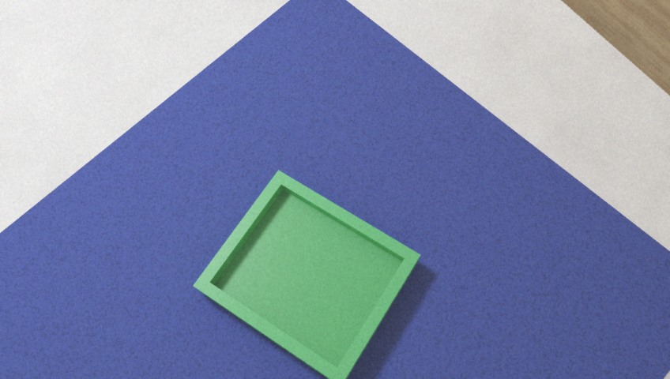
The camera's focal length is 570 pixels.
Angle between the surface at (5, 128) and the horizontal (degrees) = 0
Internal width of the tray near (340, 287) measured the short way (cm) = 6.7
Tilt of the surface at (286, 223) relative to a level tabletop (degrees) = 0
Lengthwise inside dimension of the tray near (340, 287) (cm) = 8.1
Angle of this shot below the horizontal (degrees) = 68
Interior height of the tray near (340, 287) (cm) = 0.8
